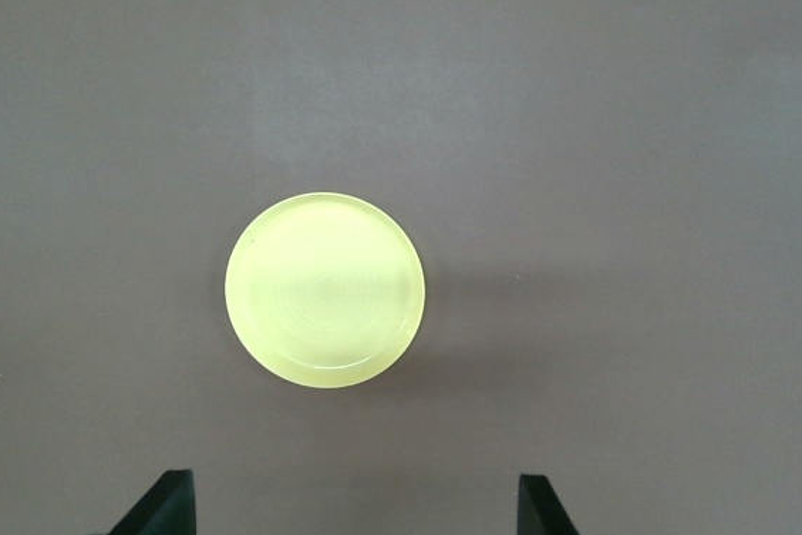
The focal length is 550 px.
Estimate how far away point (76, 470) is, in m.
0.559
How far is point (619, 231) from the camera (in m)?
0.520
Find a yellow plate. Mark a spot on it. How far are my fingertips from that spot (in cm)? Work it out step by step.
Where the fingertips would meet: at (361, 485), depth ≈ 16.4 cm
Yellow plate: at (324, 290), depth ≈ 52.6 cm
Forward = object depth - fingertip depth = 52.6 - 16.4 = 36.2 cm
Right of the fingertips ≈ -5.8 cm
Down from the fingertips ≈ -5.4 cm
Straight-line distance = √(forward² + right² + down²) = √(36.2² + (-5.8)² + (-5.4)²) = 37.1 cm
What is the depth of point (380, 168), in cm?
50.8
